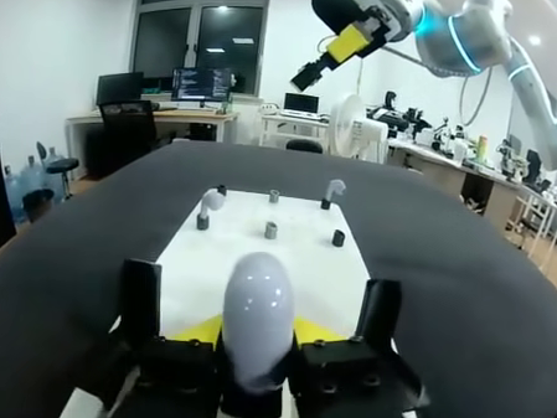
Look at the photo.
Can you tell me which is farther away, point (184,340) or point (160,261)?
=> point (160,261)
Which sits in front relative to the camera, point (458,261) or point (139,149)?
=> point (458,261)
Give me the depth of point (86,96).
=> 6.9 feet
How far away does point (267,133) sit from the point where this was shot?
=> 8.2 feet
the depth at point (233,65)?
=> 8.6 feet
distance point (86,96) and point (458,261)
=> 10.6 feet
